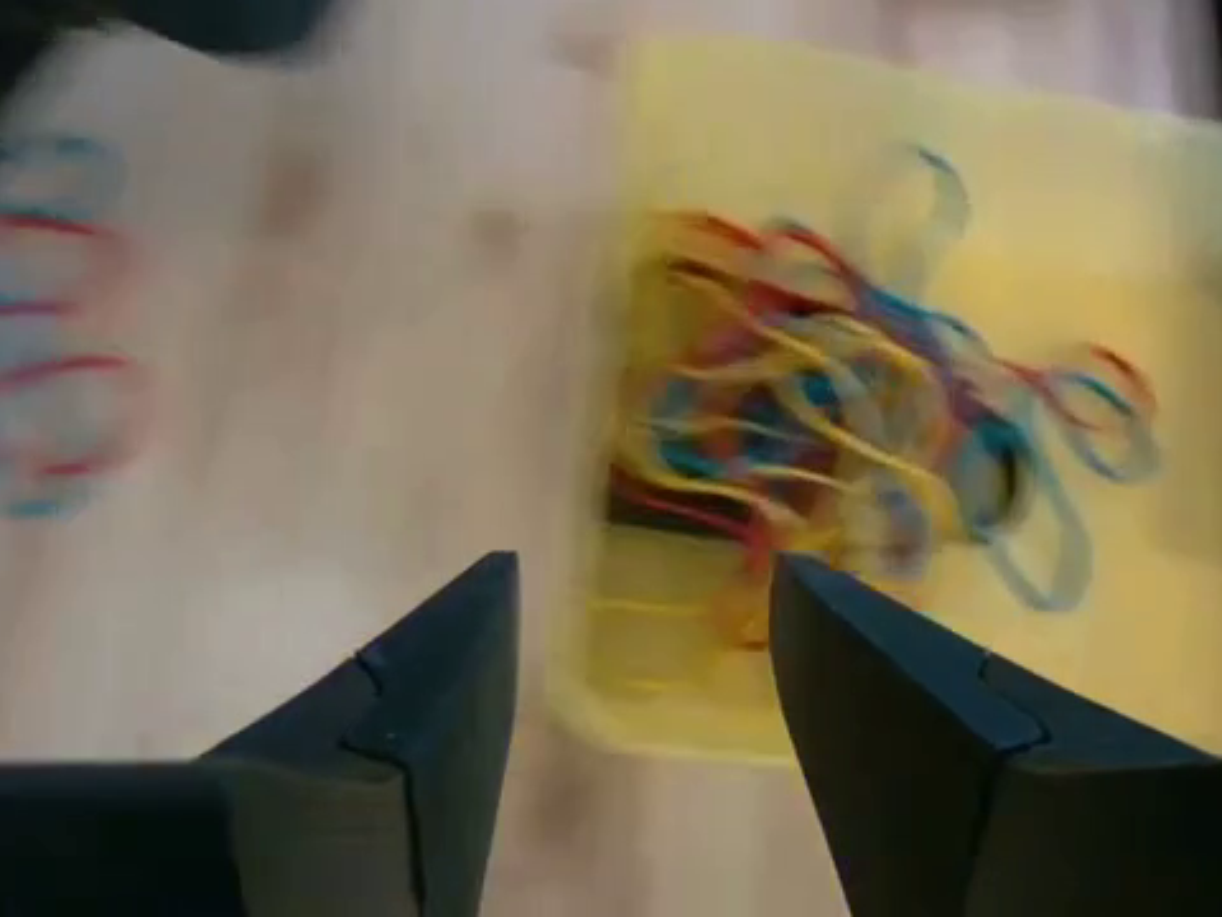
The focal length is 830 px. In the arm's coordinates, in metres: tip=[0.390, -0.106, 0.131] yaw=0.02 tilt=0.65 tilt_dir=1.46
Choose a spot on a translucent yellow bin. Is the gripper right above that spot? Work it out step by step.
Translucent yellow bin: pixel (1172, 240)
Going straight down, the gripper lands at: (567, 651)
Error right in the picture ≈ 0.205 m
Error up in the picture ≈ 0.137 m
Picture right, in the arm's axes = (cos(yaw), sin(yaw)) = (cos(0.02), sin(0.02)) = (1.000, 0.020)
Picture up, in the arm's axes = (-sin(yaw), cos(yaw)) = (-0.020, 1.000)
Move = error right × picture right + error up × picture up = 0.205 × (1.000, 0.020) + 0.137 × (-0.020, 1.000) = (0.202, 0.141) m
New position = tip + move = (0.390, -0.106) + (0.202, 0.141) = (0.592, 0.035) m
Length of the move = √(0.202² + 0.141²) = 0.246 m
Lined up (within 0.02 m)? 0.246 ≥ 0.02, so no
